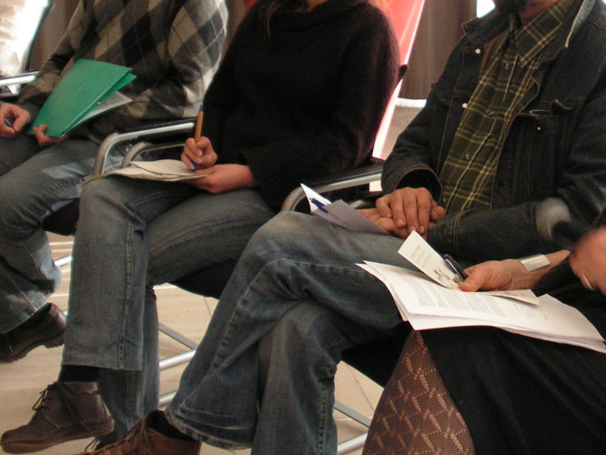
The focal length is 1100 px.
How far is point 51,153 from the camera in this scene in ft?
8.84

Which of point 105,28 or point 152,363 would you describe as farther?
point 105,28

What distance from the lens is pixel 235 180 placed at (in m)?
2.30

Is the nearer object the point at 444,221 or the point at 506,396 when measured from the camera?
the point at 506,396

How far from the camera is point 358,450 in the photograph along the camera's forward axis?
2.39 m

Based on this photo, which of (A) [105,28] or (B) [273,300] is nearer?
(B) [273,300]

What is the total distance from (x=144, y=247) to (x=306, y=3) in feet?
2.19

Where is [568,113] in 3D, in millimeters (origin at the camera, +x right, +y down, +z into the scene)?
(451, -193, 1831)

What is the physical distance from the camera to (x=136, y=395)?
7.32 feet

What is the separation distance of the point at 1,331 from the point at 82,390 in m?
0.63

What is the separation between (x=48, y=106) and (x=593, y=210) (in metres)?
1.52

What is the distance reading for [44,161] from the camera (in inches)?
104

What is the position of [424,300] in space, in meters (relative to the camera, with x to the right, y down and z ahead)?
(0.16, 0.10, 1.48)

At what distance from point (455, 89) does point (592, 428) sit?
2.70 feet

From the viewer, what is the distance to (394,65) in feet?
7.63

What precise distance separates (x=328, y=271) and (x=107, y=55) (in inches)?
55.4

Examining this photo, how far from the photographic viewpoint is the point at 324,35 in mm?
2349

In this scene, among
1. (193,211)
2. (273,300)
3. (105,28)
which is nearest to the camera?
(273,300)

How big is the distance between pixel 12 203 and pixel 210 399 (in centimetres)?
102

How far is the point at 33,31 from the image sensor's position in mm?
3281

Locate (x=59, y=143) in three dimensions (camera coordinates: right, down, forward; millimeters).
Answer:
(-595, -208, 2734)

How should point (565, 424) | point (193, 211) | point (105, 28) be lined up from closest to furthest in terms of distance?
point (565, 424) → point (193, 211) → point (105, 28)

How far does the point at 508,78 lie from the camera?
193 centimetres
